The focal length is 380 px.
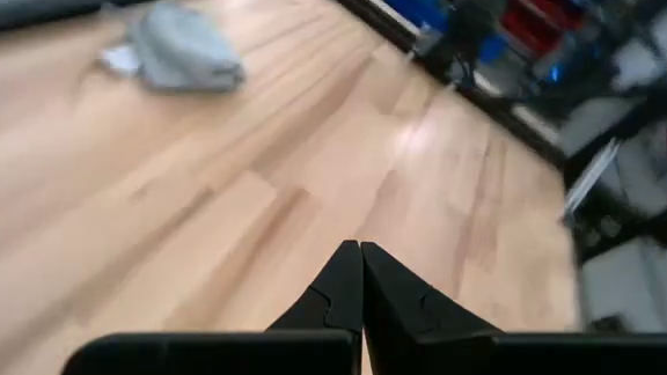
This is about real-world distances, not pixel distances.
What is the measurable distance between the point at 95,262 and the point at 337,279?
0.846 feet

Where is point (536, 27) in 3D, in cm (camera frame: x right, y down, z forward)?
(209.0, -165.1, 391.0)

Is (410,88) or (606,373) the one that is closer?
(606,373)

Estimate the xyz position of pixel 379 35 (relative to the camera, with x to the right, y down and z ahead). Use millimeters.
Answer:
(93, -313, 779)

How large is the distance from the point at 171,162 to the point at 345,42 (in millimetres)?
447

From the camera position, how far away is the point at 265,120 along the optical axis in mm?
449

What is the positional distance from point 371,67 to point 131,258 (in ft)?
1.717

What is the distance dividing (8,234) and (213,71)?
23.4 centimetres

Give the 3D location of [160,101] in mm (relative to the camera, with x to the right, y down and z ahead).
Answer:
(-180, -90, 387)

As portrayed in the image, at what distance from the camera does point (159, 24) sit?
1.236 feet

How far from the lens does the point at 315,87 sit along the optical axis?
0.546 meters

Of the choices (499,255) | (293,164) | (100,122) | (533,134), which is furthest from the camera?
(533,134)

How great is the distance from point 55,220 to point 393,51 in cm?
66.1

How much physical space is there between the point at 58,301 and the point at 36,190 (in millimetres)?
91

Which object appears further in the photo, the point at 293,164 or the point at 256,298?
the point at 293,164

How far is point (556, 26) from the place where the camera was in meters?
3.822

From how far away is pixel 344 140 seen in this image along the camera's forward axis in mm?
502

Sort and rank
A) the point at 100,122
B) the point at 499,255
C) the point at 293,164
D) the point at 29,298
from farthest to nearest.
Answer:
the point at 499,255
the point at 293,164
the point at 100,122
the point at 29,298

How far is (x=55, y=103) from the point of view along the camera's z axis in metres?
0.325

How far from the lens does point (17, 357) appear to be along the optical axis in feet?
0.702

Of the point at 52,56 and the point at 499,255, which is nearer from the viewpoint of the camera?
the point at 52,56

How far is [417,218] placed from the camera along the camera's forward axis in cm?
48.0

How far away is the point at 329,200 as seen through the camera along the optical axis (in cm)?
42.1
